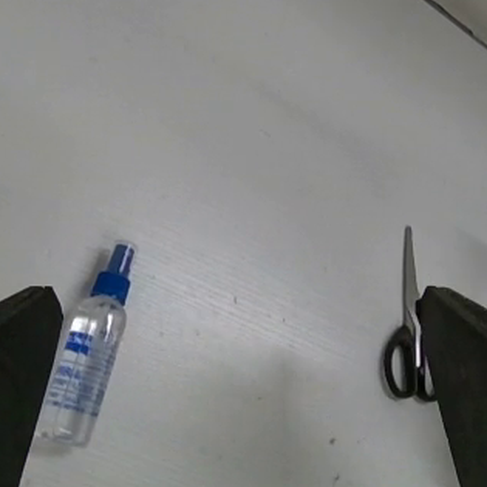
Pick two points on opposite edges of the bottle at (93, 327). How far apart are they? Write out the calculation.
Real span ≈ 12.7 cm
Edges: (60, 442), (118, 245)
Span in the image = √((118 − 60)² + (442 − 245)²) = 205 px
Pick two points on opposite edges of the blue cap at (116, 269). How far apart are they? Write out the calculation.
Real span ≈ 3.8 cm
Edges: (108, 296), (125, 243)
Span in the image = √((125 − 108)² + (296 − 243)²) = 56 px
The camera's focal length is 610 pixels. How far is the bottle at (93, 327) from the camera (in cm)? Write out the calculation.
Depth = focal length × real span / span in the image = 610 × 12.7 / 205 = 37.8 cm
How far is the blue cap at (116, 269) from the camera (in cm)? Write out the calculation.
Depth = focal length × real span / span in the image = 610 × 3.8 / 56 = 41.4 cm
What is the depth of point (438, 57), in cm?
65.5
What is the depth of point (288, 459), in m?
0.436
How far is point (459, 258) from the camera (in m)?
0.583
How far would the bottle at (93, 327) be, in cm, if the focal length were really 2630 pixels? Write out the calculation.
Depth = focal length × real span / span in the image = 2630 × 12.7 / 205 = 162.9 cm
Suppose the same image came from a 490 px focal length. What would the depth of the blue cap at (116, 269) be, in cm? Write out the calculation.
Depth = focal length × real span / span in the image = 490 × 3.8 / 56 = 33.2 cm
